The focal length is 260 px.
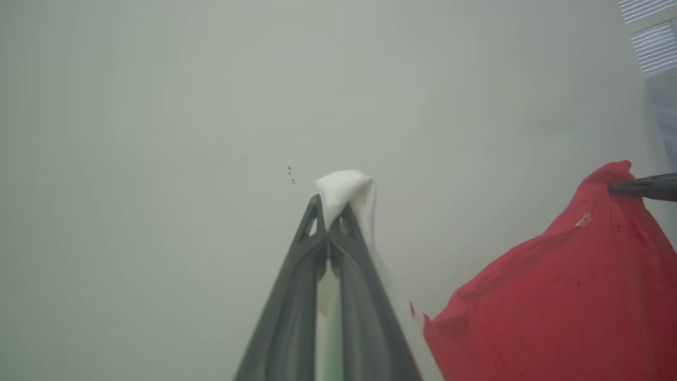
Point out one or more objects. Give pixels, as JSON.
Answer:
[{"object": "white sleeve", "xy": [346, 186]}, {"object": "pale wall", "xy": [159, 106]}]

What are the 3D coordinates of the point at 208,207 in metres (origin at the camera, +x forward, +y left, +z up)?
(0.420, 0.212, -0.040)

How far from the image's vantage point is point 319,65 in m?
0.415

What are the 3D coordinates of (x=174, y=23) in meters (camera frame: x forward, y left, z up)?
(0.384, 0.251, 0.244)

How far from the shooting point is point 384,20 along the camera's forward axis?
1.340 ft

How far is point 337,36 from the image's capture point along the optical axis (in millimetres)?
408

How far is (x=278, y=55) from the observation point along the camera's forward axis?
408 millimetres

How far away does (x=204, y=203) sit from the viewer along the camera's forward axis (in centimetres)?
41.8

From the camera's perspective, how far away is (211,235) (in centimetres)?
42.4

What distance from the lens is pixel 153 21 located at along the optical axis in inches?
14.99

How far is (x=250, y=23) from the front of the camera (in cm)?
39.3
